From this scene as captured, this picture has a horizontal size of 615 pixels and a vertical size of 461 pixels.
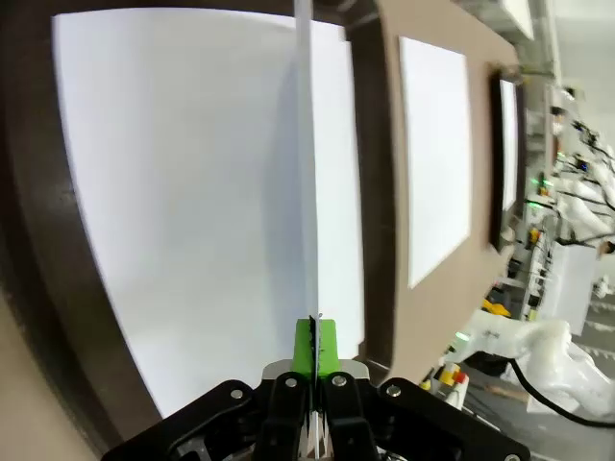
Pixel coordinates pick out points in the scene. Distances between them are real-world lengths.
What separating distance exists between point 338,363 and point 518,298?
9.719ft

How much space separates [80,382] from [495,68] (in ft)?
2.564

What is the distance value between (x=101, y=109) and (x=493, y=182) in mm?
686

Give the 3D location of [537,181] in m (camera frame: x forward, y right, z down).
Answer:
(2.102, 1.677, -0.385)

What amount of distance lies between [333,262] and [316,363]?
0.177 metres

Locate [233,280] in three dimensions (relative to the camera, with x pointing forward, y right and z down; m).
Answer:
(0.217, -0.046, 0.030)

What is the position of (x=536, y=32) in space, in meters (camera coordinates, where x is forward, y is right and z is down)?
(2.666, 2.477, -2.169)

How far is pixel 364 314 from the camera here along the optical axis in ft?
1.109

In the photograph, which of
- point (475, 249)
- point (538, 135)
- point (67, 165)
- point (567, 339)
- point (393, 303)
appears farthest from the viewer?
point (538, 135)

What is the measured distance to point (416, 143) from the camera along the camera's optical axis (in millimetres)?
368

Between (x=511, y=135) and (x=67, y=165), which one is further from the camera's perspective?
(x=511, y=135)

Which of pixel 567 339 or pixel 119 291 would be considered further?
pixel 567 339

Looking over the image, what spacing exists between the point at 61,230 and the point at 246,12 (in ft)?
0.543

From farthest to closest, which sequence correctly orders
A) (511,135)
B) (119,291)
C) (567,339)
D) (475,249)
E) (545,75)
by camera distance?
(545,75)
(567,339)
(511,135)
(475,249)
(119,291)

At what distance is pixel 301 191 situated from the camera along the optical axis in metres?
0.246

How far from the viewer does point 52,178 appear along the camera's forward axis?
0.428ft

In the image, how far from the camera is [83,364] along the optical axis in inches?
6.02

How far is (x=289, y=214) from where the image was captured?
0.243 meters

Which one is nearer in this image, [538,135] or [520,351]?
[520,351]

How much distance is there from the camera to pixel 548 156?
5.986ft

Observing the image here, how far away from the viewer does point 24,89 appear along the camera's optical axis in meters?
0.110

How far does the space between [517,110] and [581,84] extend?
4.055 meters

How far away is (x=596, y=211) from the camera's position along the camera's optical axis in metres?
1.925
